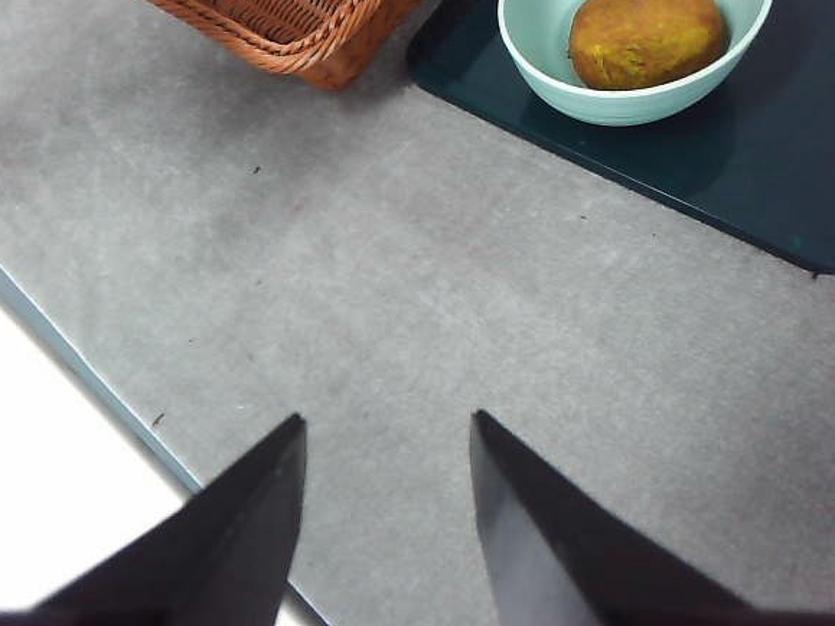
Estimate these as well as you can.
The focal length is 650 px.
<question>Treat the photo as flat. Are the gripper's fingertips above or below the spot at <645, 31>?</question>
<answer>below</answer>
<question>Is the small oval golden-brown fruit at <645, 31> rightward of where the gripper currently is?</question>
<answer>yep</answer>
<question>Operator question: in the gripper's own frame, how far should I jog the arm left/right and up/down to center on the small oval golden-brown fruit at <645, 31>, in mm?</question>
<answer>119 millimeters to the right / 69 millimeters up</answer>
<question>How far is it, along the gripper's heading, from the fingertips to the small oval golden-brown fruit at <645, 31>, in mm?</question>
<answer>about 217 millimeters</answer>
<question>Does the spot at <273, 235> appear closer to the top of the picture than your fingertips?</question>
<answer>yep</answer>
